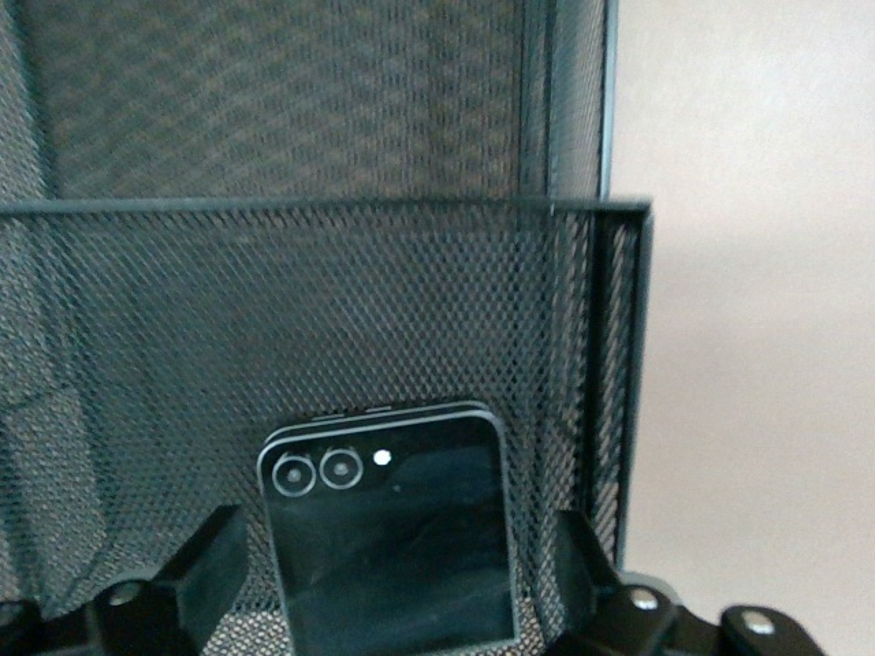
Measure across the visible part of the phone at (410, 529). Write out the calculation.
Real size ≈ 7.5 cm
Edge pixels: (271, 541), (509, 522)
Size in the image = sqrt((509 - 271)^2 + (541 - 522)^2) = 239 px
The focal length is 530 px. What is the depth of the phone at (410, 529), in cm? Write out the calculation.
Depth = focal length * real size / size in the image = 530 * 7.5 / 239 = 16.6 cm
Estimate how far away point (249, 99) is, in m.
0.259
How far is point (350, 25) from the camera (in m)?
0.254
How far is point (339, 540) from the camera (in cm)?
16.5
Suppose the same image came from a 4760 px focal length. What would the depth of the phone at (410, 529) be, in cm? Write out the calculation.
Depth = focal length * real size / size in the image = 4760 * 7.5 / 239 = 149.4 cm
